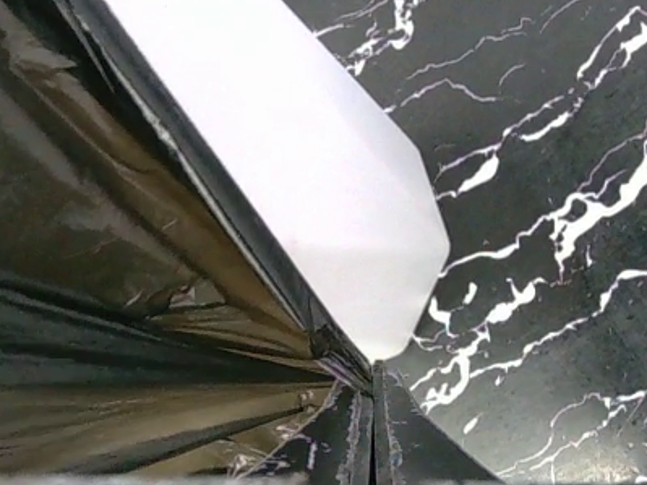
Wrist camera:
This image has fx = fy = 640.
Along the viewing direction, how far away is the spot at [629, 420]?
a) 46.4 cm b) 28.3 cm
b

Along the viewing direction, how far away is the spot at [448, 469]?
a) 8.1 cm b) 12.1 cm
a

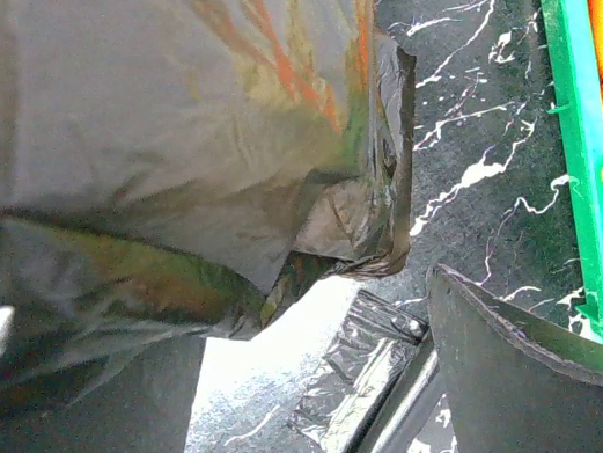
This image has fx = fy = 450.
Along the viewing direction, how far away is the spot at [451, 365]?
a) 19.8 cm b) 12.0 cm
b

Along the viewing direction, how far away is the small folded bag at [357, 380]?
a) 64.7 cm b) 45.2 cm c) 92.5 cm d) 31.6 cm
d

